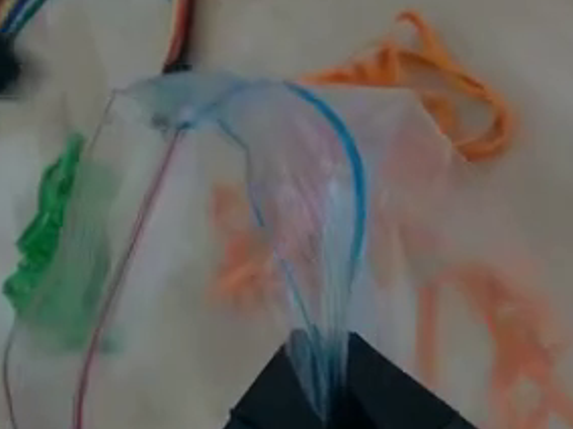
Please report the distance between the lens and the surface at <237, 245>. About 35.1 centimeters
Please report the distance between the lens and the surface at <181, 349>. About 36.2 centimeters
Please report the distance between the lens and the surface at <470, 183>. About 28.1 centimeters
